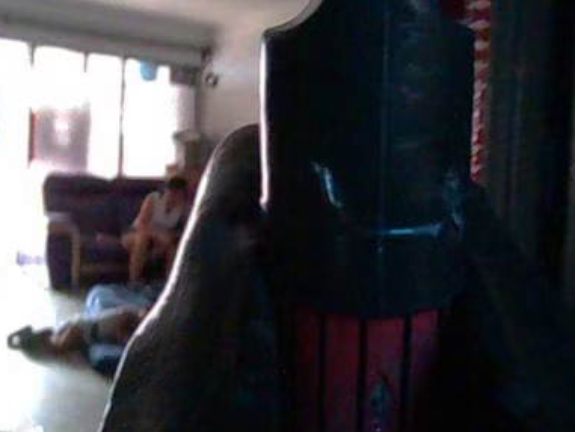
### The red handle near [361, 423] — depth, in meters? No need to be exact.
0.07 m.

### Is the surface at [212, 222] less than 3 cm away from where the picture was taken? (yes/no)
No.

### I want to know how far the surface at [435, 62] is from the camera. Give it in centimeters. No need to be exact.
6 cm.

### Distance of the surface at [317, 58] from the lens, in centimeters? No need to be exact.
6 cm.

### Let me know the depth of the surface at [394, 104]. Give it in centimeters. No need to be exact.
6 cm.

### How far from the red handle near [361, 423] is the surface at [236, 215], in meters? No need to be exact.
0.03 m.

